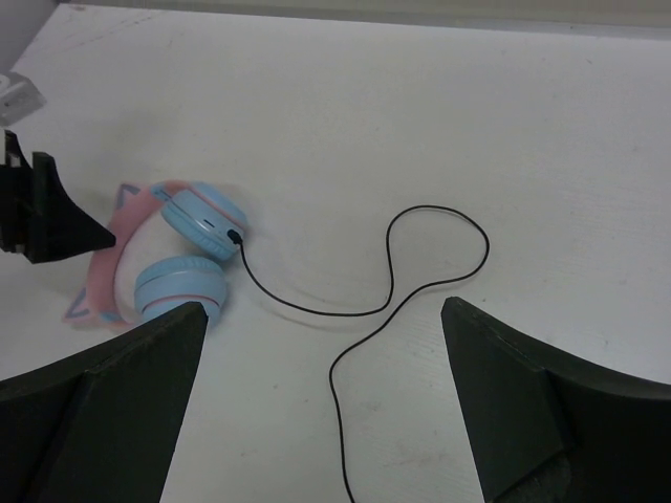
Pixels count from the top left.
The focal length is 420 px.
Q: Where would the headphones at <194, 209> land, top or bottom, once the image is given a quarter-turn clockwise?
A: top
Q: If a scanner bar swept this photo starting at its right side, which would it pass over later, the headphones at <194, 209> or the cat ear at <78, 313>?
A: the cat ear
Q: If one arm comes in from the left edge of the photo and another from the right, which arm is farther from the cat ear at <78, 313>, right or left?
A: right
